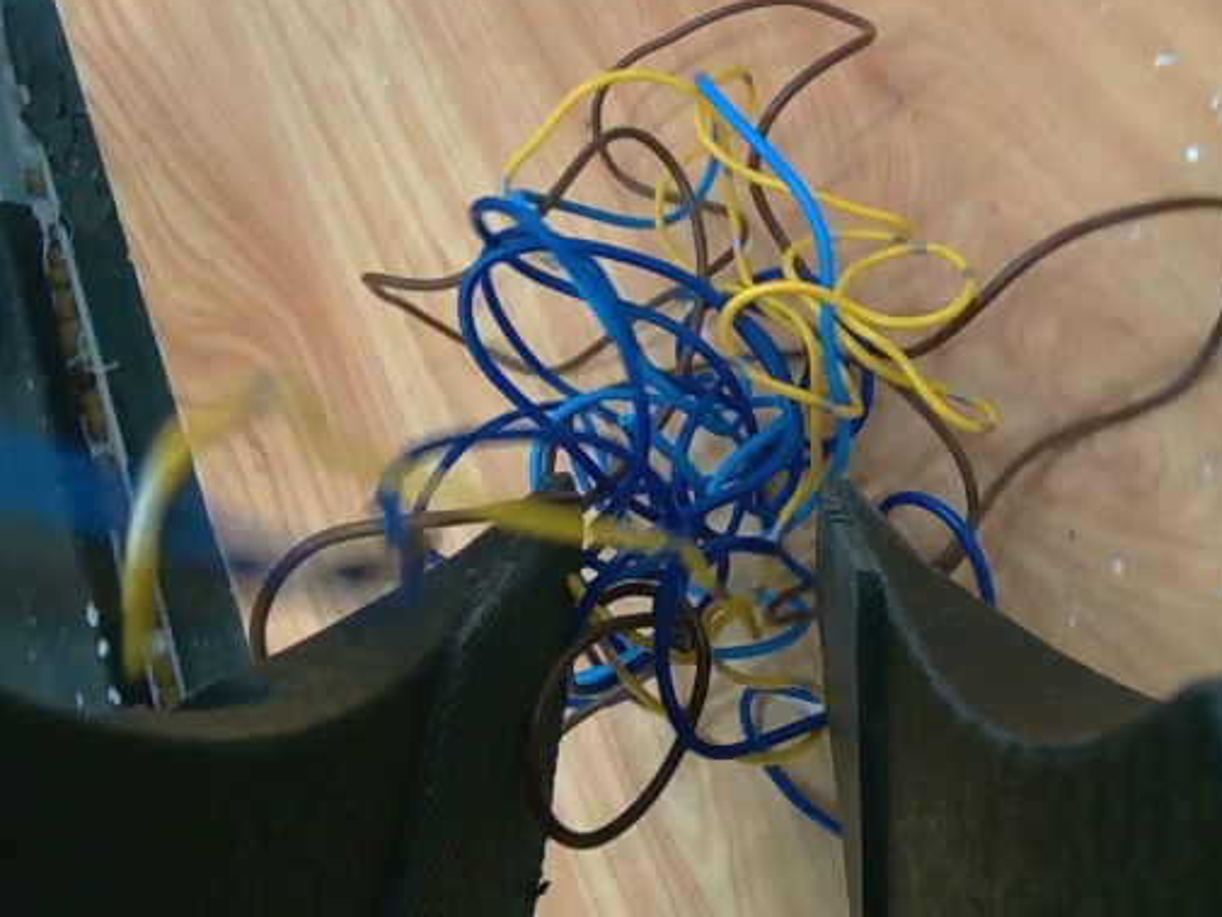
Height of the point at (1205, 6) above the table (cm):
0.0
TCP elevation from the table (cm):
3.2
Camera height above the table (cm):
16.7
